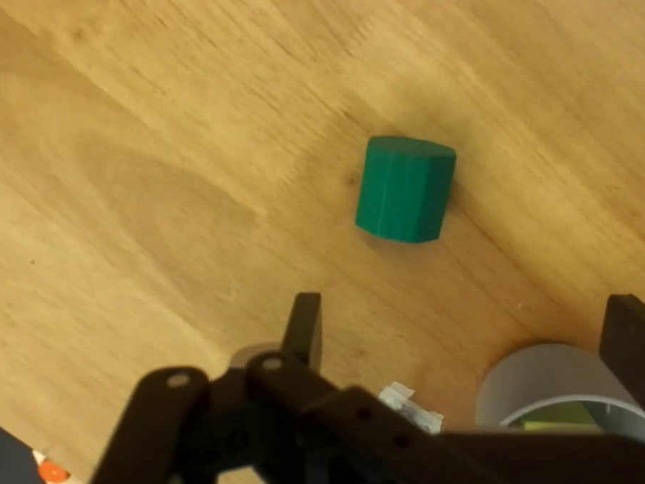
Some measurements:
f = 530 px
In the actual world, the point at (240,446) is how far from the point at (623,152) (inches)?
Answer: 8.1 in.
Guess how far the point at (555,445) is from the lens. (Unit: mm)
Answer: 89 mm.
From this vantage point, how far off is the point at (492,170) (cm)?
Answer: 23.9 cm.
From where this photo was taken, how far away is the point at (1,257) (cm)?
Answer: 30.1 cm.
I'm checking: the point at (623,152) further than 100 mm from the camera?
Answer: Yes.
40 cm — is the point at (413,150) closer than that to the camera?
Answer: Yes.
